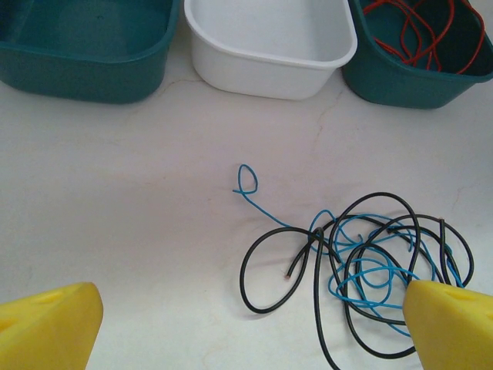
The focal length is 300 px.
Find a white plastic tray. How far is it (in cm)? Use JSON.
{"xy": [281, 42], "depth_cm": 35.5}
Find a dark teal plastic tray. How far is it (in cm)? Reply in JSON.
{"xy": [96, 63], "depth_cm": 21.4}
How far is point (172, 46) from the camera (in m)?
0.32
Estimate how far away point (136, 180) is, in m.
0.25
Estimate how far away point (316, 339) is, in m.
0.23
